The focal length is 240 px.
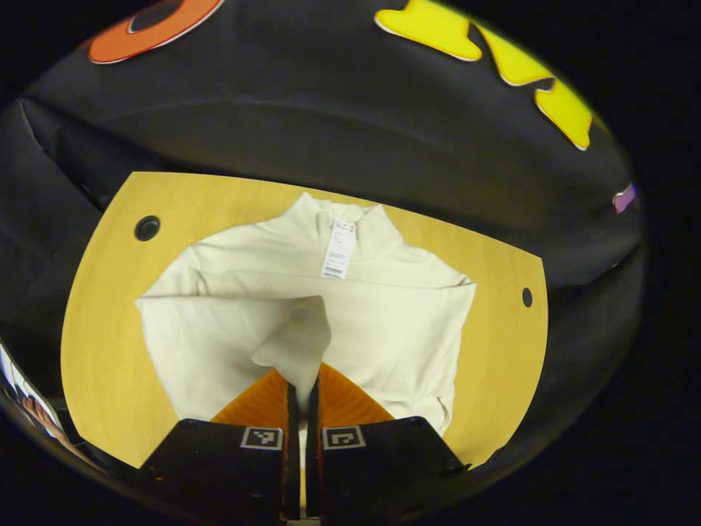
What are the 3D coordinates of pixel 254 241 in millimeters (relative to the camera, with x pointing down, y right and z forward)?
(-37, -141, 323)

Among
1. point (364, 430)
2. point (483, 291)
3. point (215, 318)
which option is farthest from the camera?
point (483, 291)

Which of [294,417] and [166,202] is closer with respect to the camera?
[294,417]

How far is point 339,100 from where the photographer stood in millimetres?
223

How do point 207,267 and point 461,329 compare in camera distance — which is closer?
point 207,267

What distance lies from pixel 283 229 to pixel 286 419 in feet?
1.022

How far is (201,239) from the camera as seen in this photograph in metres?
0.298

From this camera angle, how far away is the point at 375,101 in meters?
0.221

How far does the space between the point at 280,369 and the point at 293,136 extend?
0.326m

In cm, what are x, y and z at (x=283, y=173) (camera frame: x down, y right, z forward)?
(-17.7, -10.9, 36.5)

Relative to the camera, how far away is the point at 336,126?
0.869ft

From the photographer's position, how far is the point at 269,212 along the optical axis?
0.360 metres

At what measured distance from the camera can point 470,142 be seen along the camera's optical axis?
0.259 m

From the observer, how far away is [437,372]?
32.4 centimetres

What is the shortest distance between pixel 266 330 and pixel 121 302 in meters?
0.249

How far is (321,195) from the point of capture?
0.400m

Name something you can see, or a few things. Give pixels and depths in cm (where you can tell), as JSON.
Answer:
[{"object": "wooden table", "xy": [103, 343]}, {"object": "cream-white garment", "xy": [382, 321], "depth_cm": 33.1}, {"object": "fabric", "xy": [299, 342]}]

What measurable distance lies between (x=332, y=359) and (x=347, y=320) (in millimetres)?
64
